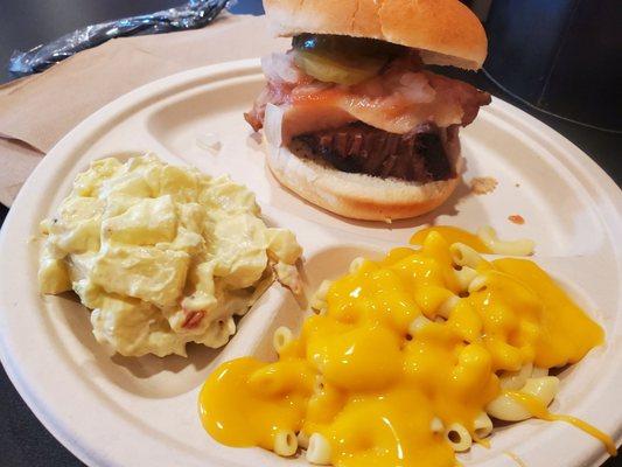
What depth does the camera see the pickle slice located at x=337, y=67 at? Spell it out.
Fourteen inches.

